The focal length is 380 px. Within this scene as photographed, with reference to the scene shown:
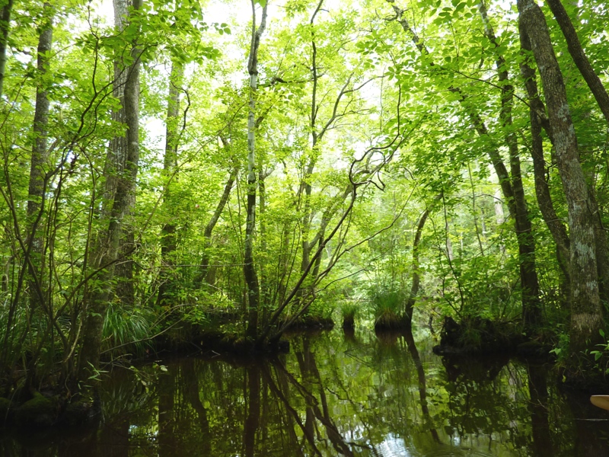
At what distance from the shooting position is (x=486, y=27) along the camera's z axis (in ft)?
20.2

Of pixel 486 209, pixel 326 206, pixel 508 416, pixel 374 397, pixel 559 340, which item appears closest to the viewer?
pixel 508 416

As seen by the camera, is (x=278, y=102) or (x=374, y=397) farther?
(x=278, y=102)

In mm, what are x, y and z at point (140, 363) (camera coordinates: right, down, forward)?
(-2753, 2268, 6309)

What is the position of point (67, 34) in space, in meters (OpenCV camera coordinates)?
(-4.30, -3.52, 6.82)

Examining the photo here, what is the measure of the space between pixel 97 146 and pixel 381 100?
8538 mm

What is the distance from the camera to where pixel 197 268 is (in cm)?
786

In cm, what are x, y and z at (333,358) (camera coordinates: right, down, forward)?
(51, 230, 667)

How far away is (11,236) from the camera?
11.2 ft

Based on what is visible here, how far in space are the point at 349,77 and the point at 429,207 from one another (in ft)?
21.2

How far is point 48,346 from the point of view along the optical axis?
3936mm

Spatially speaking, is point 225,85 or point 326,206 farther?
point 326,206

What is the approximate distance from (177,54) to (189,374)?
4.42 m

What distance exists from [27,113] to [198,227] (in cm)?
390

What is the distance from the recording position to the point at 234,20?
1123 cm

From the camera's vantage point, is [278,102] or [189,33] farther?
[278,102]

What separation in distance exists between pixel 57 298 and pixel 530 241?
285 inches

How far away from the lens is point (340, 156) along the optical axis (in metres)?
11.4

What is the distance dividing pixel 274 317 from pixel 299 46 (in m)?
7.07

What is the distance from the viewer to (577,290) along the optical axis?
400cm

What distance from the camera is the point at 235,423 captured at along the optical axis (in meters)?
3.57

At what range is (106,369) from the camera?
225 inches

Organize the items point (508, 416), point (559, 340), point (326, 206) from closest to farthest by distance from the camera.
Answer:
1. point (508, 416)
2. point (559, 340)
3. point (326, 206)
